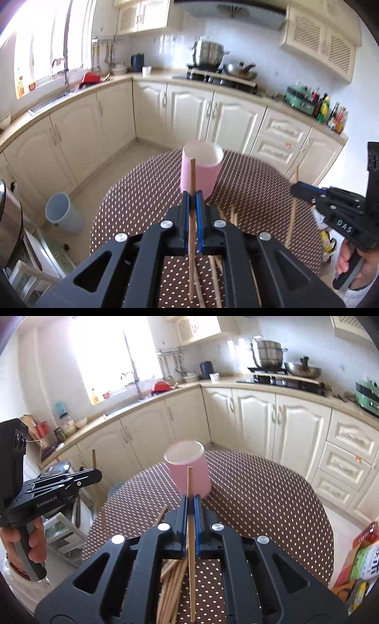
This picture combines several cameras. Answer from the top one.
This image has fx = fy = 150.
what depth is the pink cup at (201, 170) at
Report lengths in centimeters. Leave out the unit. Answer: 26.3
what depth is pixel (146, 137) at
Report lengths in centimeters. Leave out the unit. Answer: 155.3
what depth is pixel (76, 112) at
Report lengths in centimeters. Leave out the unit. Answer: 76.1
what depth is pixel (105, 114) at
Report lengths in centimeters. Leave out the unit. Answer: 105.4
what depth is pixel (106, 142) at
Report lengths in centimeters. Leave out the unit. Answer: 117.7
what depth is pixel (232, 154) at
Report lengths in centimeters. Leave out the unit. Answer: 47.1
